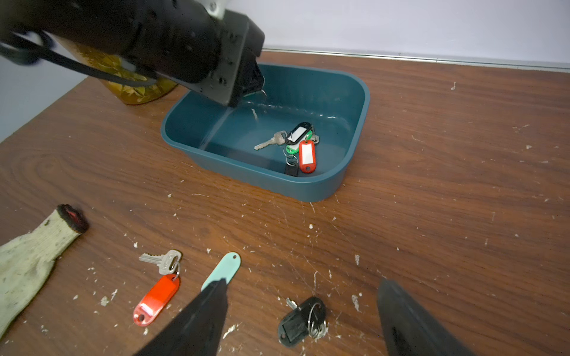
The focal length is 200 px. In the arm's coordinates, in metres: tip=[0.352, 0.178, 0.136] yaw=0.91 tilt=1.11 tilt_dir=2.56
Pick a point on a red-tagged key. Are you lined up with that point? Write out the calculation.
Red-tagged key: pixel (157, 298)
Where the gripper would land if lowered vertically: (311, 315)
Offset right in the picture ≈ -0.162 m
Offset up in the picture ≈ 0.015 m
Picture right, in the arm's axes = (cos(yaw), sin(yaw)) = (cos(0.91), sin(0.91)) = (0.614, 0.790)
Picture up, in the arm's axes = (-sin(yaw), cos(yaw)) = (-0.790, 0.614)
Move = offset right × picture right + offset up × picture up = -0.162 × (0.614, 0.790) + 0.015 × (-0.790, 0.614) = (-0.111, -0.119) m
Target = tip + move = (0.352, 0.178) + (-0.111, -0.119) = (0.241, 0.059) m
Distance to move = √((-0.111)² + (-0.119)²) = 0.163 m
Lined up (within 0.02 m)? 0.163 ≥ 0.02, so no
